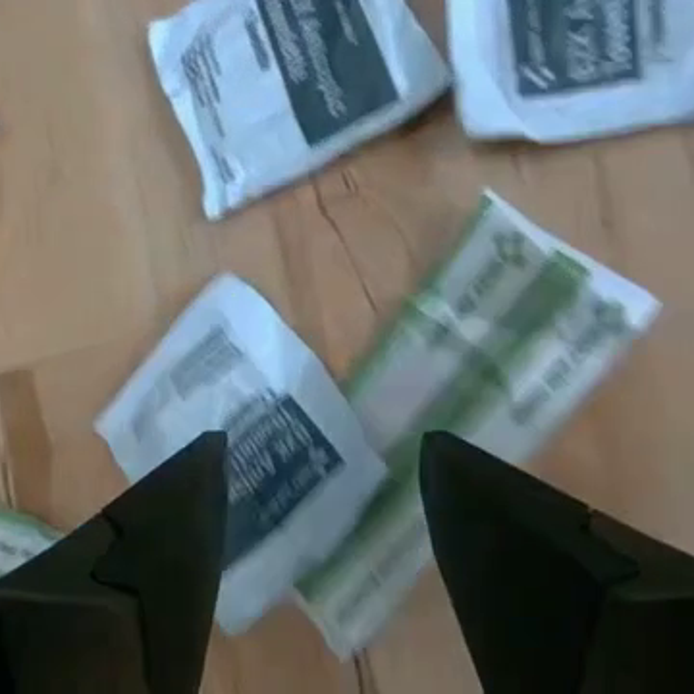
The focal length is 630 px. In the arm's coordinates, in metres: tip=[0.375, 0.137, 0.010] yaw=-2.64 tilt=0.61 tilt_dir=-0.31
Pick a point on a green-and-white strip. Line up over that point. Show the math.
Green-and-white strip: at (475, 394)
Spot straight below the gripper: (353, 449)
Error right in the picture: about 0.023 m
Error up in the picture: about 0.010 m
Picture right, in the arm's axes = (cos(yaw), sin(yaw)) = (cos(-2.64), sin(-2.64)) = (-0.877, -0.481)
Picture up, in the arm's axes = (-sin(yaw), cos(yaw)) = (0.481, -0.877)
Move = error right * picture right + error up * picture up = 0.023 * (-0.877, -0.481) + 0.010 * (0.481, -0.877) = (-0.015, -0.020) m
Target = tip + move = (0.375, 0.137) + (-0.015, -0.020) = (0.360, 0.117) m
Length of the move = sqrt((-0.015)^2 + (-0.020)^2) = 0.025 m
Already lined up (within 0.02 m)? 0.025 >= 0.02, so no
